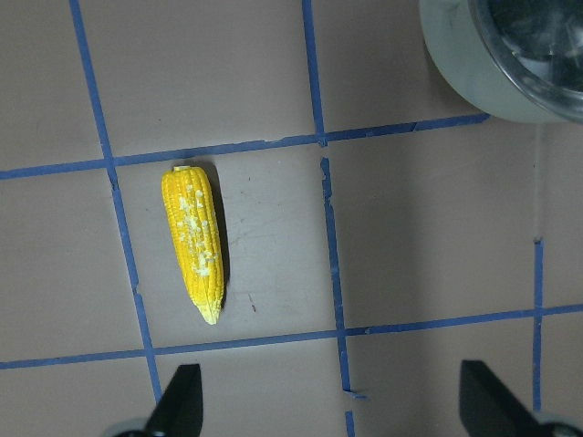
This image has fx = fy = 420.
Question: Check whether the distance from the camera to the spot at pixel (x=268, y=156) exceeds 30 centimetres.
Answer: Yes.

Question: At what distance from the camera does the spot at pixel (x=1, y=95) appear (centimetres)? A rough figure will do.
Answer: Estimated at 46 centimetres.

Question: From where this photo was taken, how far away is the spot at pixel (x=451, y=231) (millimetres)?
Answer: Roughly 486 millimetres from the viewpoint.

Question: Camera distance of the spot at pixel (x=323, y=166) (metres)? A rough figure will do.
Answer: Somewhere near 0.47 metres.

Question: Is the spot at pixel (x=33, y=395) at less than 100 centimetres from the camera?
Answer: Yes.

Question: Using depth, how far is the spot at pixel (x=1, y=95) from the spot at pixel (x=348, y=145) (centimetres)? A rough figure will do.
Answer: I'd say 38 centimetres.

